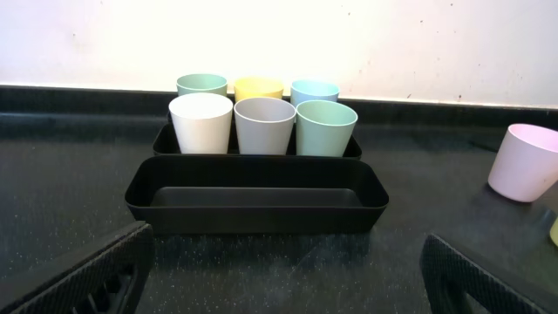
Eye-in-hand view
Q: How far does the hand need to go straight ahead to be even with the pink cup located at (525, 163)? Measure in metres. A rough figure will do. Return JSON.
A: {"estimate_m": 0.26}
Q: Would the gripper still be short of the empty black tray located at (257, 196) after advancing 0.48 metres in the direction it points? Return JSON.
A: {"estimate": false}
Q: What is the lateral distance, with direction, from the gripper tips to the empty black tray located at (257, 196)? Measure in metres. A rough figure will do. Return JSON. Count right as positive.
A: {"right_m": -0.03}
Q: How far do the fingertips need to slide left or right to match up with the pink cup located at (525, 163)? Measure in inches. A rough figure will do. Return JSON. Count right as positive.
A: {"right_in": 12}
